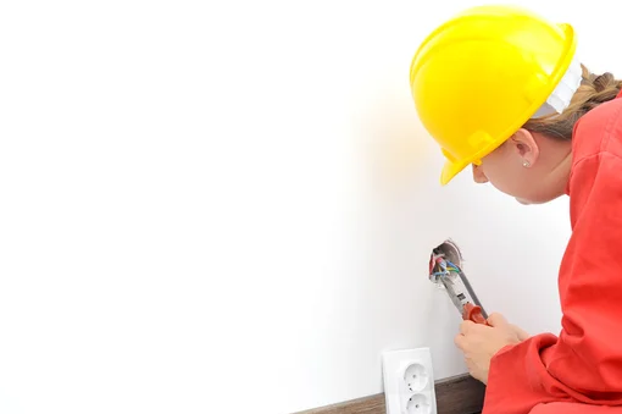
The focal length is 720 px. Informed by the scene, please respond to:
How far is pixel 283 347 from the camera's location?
102 cm

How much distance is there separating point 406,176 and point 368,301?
0.20 m

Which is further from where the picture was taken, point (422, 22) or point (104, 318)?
point (422, 22)

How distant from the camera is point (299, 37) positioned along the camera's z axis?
102 centimetres

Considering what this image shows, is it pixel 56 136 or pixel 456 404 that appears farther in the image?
pixel 456 404

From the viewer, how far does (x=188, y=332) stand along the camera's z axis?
0.95m

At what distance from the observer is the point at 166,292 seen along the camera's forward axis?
94cm

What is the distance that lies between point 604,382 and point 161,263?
552 mm

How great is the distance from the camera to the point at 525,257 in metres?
1.24

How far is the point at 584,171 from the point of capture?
788 millimetres

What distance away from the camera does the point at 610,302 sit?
2.54 feet

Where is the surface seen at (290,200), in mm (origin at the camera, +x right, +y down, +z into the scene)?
(-29, -9, 1021)

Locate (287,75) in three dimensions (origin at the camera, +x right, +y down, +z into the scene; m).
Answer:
(-0.03, -0.19, 1.01)

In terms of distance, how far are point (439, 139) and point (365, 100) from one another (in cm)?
15

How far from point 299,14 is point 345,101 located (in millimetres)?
142

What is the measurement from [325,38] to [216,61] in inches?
6.7

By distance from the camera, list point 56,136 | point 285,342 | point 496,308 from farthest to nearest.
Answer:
point 496,308
point 285,342
point 56,136

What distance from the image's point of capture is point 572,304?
792mm

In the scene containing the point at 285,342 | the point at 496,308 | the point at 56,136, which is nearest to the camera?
the point at 56,136

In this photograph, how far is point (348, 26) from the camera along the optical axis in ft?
3.47

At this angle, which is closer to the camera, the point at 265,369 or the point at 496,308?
the point at 265,369

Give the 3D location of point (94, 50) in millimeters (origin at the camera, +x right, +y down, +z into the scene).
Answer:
(-264, -190, 883)

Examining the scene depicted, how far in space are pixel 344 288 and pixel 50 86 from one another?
492 millimetres
